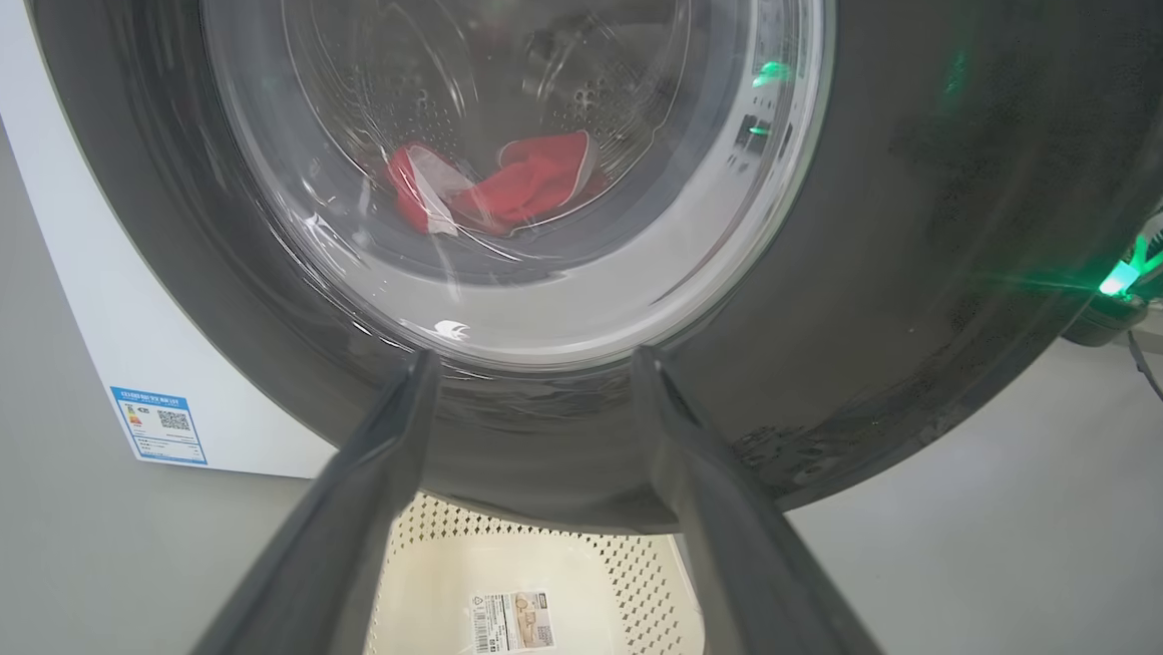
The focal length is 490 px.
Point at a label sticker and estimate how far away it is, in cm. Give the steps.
Location: (509, 616)
Endpoints: (473, 625), (549, 619)
Size in pixels = √((549 - 473)² + (625 - 619)²) = 76 px
Real size ≈ 7.4 cm
Distance from the camera = focal length · real size / size in pixels = 490 · 7.4 / 76 = 47.7 cm
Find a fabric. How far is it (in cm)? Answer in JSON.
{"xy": [429, 195], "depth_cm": 38.9}
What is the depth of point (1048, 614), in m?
0.592
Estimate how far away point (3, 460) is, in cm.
46.7
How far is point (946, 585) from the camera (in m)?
0.602
